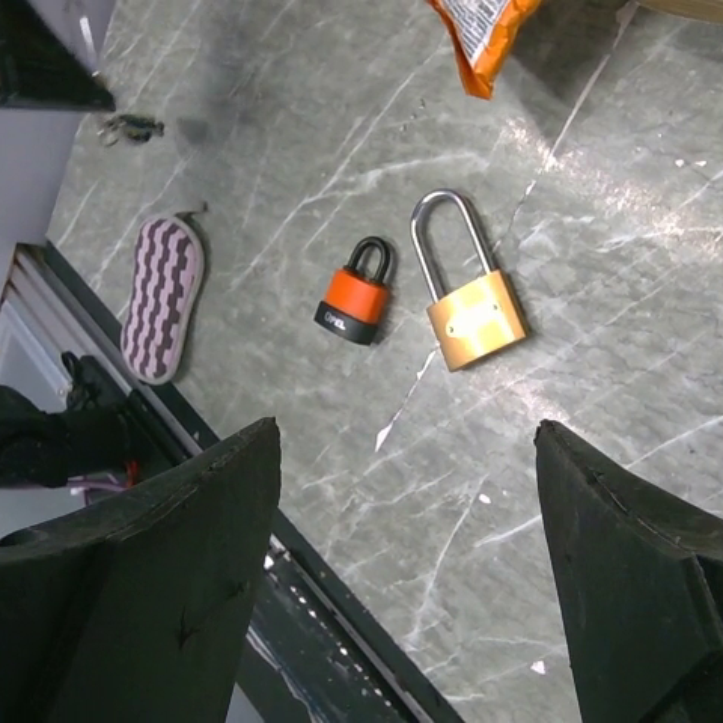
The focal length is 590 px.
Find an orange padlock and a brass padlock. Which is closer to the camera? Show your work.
Orange padlock: pixel (351, 308), depth ≈ 40.7 cm
Brass padlock: pixel (475, 320), depth ≈ 36.3 cm
Comparison: 36.3 < 40.7
Answer: brass padlock
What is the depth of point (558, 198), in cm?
35.0
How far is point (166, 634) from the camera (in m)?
0.085
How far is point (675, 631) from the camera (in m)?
0.064
